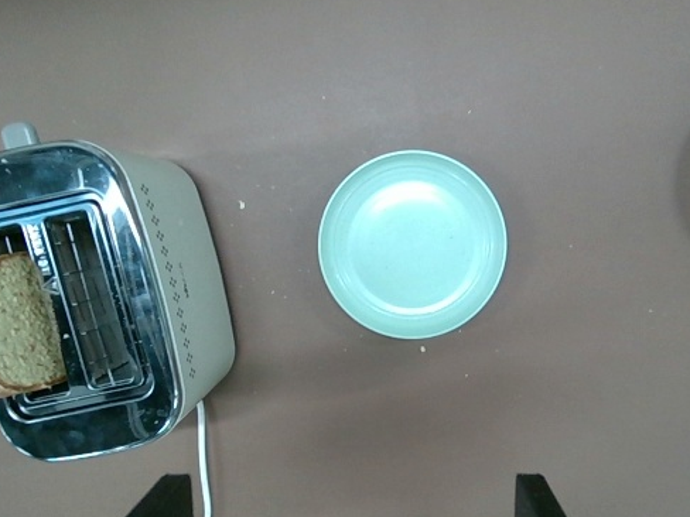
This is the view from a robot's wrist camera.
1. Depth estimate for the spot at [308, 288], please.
61.0 centimeters or so.
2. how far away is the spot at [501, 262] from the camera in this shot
Around 57.3 centimeters.
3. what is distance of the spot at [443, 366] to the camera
It's about 60.6 centimeters away.
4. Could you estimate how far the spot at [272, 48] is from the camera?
The spot at [272, 48] sits about 59.2 centimeters away.
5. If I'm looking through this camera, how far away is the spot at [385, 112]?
Its depth is about 58.9 centimeters.
